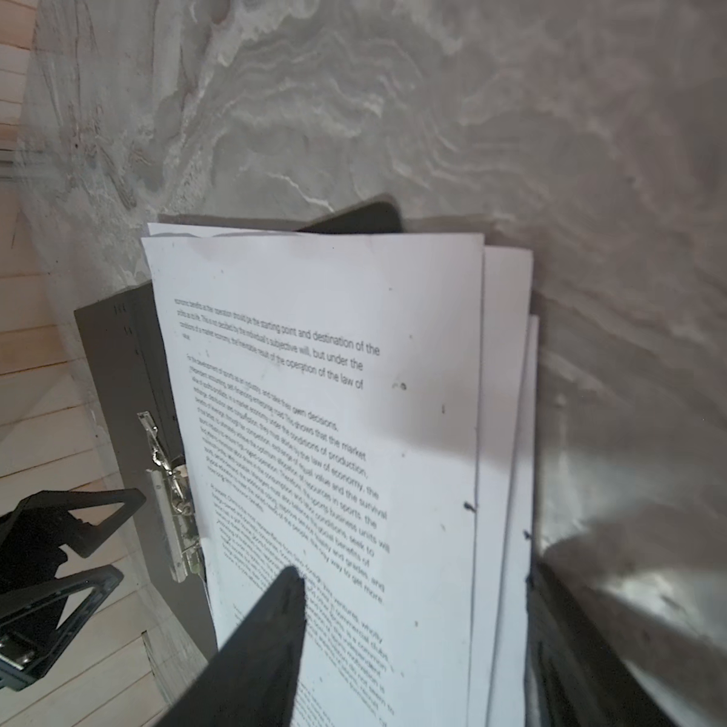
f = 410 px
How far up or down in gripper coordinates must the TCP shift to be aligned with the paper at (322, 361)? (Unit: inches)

up by 1.0

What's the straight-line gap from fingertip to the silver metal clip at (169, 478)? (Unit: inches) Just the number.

8.5

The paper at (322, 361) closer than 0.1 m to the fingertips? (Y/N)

Y

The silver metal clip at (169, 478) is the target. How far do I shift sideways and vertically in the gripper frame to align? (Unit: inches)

left by 5.8; down by 3.4

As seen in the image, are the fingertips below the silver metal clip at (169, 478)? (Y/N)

Y

